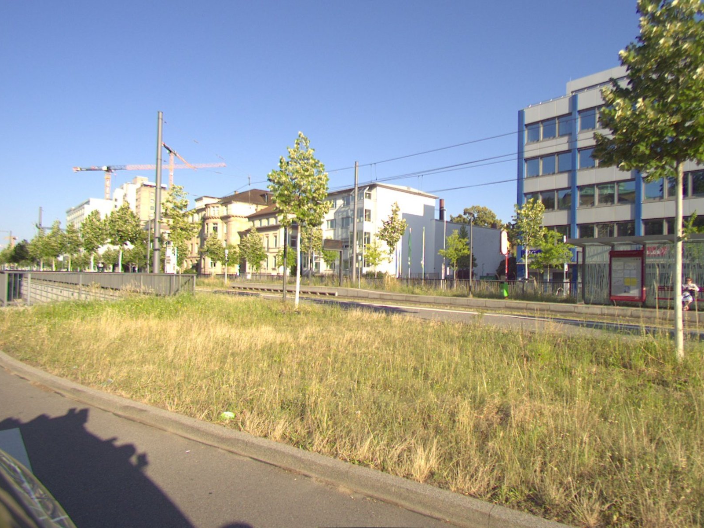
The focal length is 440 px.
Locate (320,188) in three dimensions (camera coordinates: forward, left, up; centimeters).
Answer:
(1351, 97, 224)

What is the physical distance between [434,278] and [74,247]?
44.9 meters

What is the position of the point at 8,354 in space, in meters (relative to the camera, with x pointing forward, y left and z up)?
(7.83, 5.90, -1.52)

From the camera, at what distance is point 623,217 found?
115 ft

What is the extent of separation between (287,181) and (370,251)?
3878 cm

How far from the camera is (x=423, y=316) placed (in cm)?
1171

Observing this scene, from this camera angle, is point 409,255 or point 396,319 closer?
point 396,319

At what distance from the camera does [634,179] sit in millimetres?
34639

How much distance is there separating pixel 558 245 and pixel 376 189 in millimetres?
28109

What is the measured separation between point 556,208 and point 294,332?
36.5 m

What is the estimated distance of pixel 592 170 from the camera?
122ft

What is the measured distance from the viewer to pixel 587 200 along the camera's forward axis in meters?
42.8

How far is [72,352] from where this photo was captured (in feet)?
25.7

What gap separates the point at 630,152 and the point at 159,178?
23405mm

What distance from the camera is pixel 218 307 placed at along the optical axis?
14609mm

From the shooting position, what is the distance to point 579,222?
3780cm

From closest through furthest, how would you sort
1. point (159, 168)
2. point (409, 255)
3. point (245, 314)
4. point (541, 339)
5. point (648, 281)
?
point (541, 339) < point (245, 314) < point (648, 281) < point (159, 168) < point (409, 255)

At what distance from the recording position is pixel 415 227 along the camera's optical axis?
2508 inches

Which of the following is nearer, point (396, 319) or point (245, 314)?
point (396, 319)

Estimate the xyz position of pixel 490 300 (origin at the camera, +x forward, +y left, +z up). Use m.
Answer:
(23.04, -7.39, -1.88)

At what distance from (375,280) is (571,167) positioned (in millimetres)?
23921

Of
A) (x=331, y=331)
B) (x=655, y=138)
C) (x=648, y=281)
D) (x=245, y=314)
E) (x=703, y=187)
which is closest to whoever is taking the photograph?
(x=655, y=138)

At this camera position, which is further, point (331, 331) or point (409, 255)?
point (409, 255)
